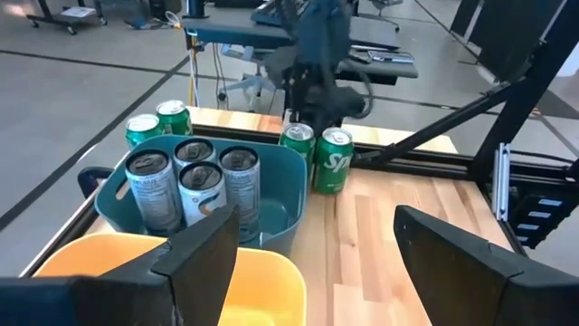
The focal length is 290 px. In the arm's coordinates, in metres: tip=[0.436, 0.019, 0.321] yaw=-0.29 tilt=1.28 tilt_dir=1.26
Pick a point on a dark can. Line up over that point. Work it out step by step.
Dark can: pixel (149, 173)
Where the gripper would land: below the image
Error right in the image ~ -0.177 m
Error up in the image ~ 0.210 m
Image right, in the arm's axes = (cos(yaw), sin(yaw)) = (cos(-0.29), sin(-0.29)) = (0.958, -0.286)
Image up, in the arm's axes = (-sin(yaw), cos(yaw)) = (0.286, 0.958)
Move = error right * image right + error up * image up = -0.177 * (0.958, -0.286) + 0.210 * (0.286, 0.958) = (-0.110, 0.252) m
Goal = tip + move = (0.436, 0.019) + (-0.110, 0.252) = (0.326, 0.271) m
Distance to move = sqrt((-0.110)**2 + 0.252**2) = 0.275 m
Lined up before moving (within 0.02 m)? 0.275 >= 0.02, so no
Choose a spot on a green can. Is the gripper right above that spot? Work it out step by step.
Green can: pixel (335, 152)
Where the gripper would land: below the image
Error right in the image ~ 0.078 m
Error up in the image ~ 0.349 m
Image right, in the arm's axes = (cos(yaw), sin(yaw)) = (cos(-0.29), sin(-0.29)) = (0.958, -0.286)
Image up, in the arm's axes = (-sin(yaw), cos(yaw)) = (0.286, 0.958)
Move = error right * image right + error up * image up = 0.078 * (0.958, -0.286) + 0.349 * (0.286, 0.958) = (0.175, 0.312) m
Goal = tip + move = (0.436, 0.019) + (0.175, 0.312) = (0.611, 0.331) m
Distance to move = sqrt(0.175**2 + 0.312**2) = 0.358 m
Lined up (within 0.02 m)? 0.358 >= 0.02, so no
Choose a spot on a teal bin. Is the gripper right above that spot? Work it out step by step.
Teal bin: pixel (284, 175)
Where the gripper would land: below the image
Error right in the image ~ -0.007 m
Error up in the image ~ 0.319 m
Image right, in the arm's axes = (cos(yaw), sin(yaw)) = (cos(-0.29), sin(-0.29)) = (0.958, -0.286)
Image up, in the arm's axes = (-sin(yaw), cos(yaw)) = (0.286, 0.958)
Move = error right * image right + error up * image up = -0.007 * (0.958, -0.286) + 0.319 * (0.286, 0.958) = (0.085, 0.308) m
Goal = tip + move = (0.436, 0.019) + (0.085, 0.308) = (0.521, 0.327) m
Distance to move = sqrt(0.085**2 + 0.308**2) = 0.320 m
Lined up (within 0.02 m)? 0.320 >= 0.02, so no
